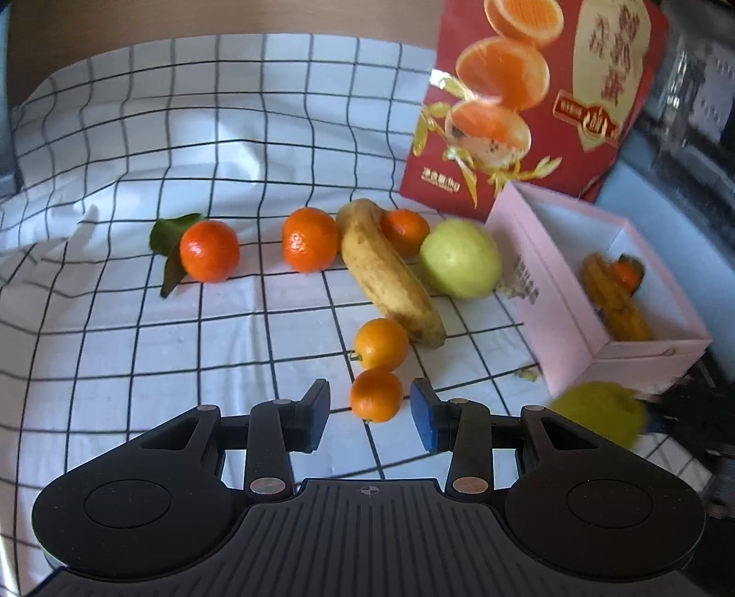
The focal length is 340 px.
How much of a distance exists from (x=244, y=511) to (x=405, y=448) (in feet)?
0.470

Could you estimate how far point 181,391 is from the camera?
0.587ft

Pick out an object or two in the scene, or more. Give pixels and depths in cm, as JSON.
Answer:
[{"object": "banana", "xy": [386, 271], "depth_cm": 22.7}, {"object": "red printed fruit bag", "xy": [528, 96], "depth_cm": 25.2}, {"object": "light green apple", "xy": [459, 256], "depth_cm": 23.7}, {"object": "checked cloth", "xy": [161, 345], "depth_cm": 19.6}, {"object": "small orange", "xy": [377, 394], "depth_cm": 17.9}]

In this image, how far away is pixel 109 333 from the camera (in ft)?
0.626

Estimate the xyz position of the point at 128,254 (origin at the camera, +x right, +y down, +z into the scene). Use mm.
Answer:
(-204, -42, 241)

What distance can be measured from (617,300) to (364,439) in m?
0.269

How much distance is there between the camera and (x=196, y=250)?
8.35 inches

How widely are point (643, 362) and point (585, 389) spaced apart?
4.71 inches

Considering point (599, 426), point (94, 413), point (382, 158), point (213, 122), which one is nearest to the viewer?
point (599, 426)

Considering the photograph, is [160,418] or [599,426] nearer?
[599,426]

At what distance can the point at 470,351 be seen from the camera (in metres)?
0.238

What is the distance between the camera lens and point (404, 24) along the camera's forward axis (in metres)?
0.268

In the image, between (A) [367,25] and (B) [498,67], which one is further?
(A) [367,25]

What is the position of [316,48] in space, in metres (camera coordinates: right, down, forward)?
(-0.051, -0.253, 0.270)

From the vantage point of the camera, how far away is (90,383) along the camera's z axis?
0.539ft

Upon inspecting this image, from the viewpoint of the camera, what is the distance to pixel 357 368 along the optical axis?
0.214m

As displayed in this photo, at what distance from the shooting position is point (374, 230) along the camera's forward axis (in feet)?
0.809

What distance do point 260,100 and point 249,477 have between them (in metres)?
0.337
